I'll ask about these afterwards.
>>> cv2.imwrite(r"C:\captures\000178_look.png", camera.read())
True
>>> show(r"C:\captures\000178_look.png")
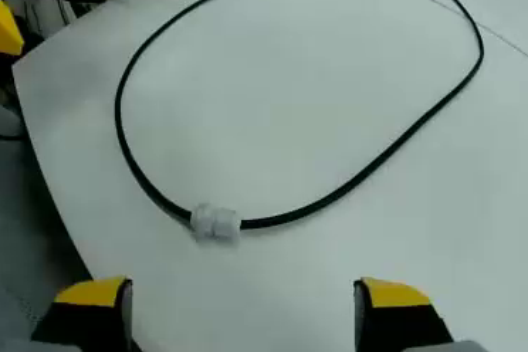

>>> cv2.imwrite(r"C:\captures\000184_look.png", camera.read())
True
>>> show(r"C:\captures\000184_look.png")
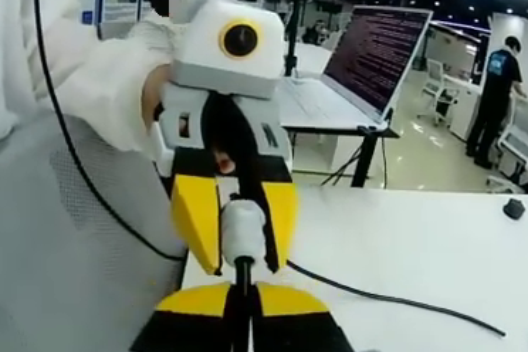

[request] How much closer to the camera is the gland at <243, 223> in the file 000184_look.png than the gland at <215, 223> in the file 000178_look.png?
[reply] 65 millimeters.
